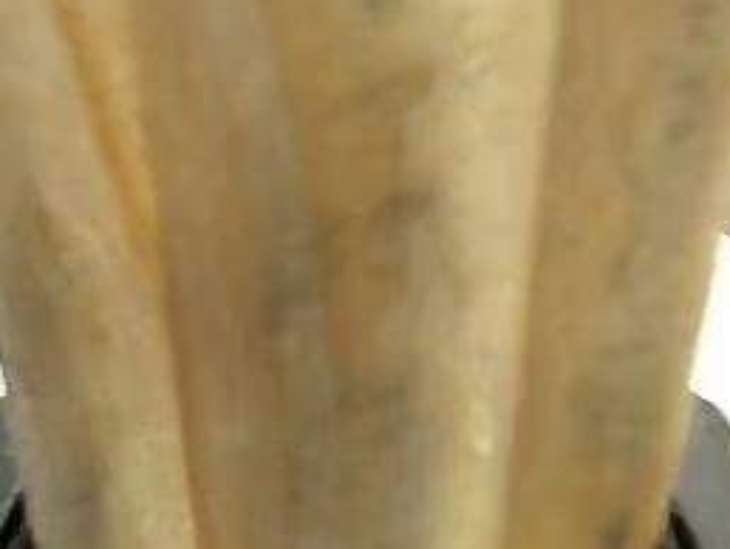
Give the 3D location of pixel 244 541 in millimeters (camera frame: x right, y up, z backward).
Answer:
(-8, -18, -58)

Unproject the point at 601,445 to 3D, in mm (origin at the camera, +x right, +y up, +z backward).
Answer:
(16, -11, -57)

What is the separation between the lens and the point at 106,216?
0.05m

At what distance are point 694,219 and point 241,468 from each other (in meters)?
0.03

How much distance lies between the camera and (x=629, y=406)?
0.185 feet

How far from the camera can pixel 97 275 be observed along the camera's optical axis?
0.05 m

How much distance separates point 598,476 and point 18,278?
40 millimetres

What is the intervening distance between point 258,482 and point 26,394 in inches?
0.64

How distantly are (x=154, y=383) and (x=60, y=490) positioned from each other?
11 mm

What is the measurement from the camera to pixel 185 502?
57mm

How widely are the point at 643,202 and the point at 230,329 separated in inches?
1.05

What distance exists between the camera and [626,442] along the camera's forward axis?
5.7 centimetres

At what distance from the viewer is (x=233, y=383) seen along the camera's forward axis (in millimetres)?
54

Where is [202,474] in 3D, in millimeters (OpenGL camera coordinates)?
(-11, -13, -56)

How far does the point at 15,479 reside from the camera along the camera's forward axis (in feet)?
0.21

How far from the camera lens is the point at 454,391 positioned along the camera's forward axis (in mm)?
54

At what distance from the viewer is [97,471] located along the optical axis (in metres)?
0.06
